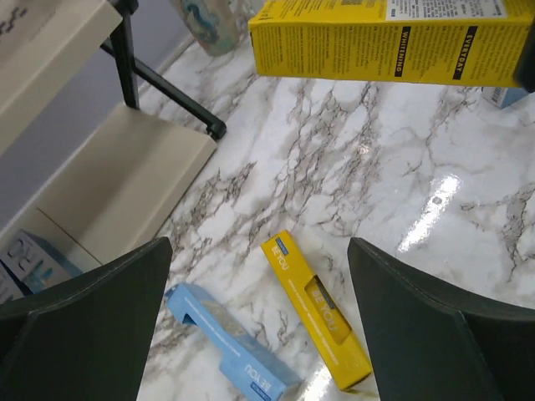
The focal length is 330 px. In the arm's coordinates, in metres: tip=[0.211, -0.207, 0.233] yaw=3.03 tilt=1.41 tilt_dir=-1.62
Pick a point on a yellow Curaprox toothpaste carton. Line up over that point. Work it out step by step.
Yellow Curaprox toothpaste carton: at (448, 42)
Where the gripper would land: (337, 322)
Offset right in the image ~ 0.103 m
Offset up in the image ~ 0.093 m
Image right, in the arm's axes = (cos(yaw), sin(yaw)) = (cos(3.03), sin(3.03)) = (-0.994, 0.111)
Image up, in the arm's axes = (-sin(yaw), cos(yaw)) = (-0.111, -0.994)
Move = offset right * image right + offset up * image up = 0.103 * (-0.994, 0.111) + 0.093 * (-0.111, -0.994) = (-0.113, -0.081) m
Target = tip + move = (0.211, -0.207) + (-0.113, -0.081) = (0.098, -0.288) m
Length of the move = sqrt((-0.113)**2 + (-0.081)**2) = 0.139 m
Lined up already (within 0.02 m)? 0.139 >= 0.02, so no
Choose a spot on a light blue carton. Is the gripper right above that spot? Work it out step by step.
Light blue carton: at (264, 379)
Where the gripper would land: (337, 322)
Offset right in the image ~ -0.067 m
Offset up in the image ~ -0.049 m
Image right, in the arm's axes = (cos(yaw), sin(yaw)) = (cos(3.03), sin(3.03)) = (-0.994, 0.111)
Image up, in the arm's axes = (-sin(yaw), cos(yaw)) = (-0.111, -0.994)
Move = offset right * image right + offset up * image up = -0.067 * (-0.994, 0.111) + (-0.049) * (-0.111, -0.994) = (0.072, 0.041) m
Target = tip + move = (0.211, -0.207) + (0.072, 0.041) = (0.283, -0.166) m
Length of the move = sqrt(0.072**2 + 0.041**2) = 0.083 m
Lined up (within 0.02 m)? 0.083 >= 0.02, so no
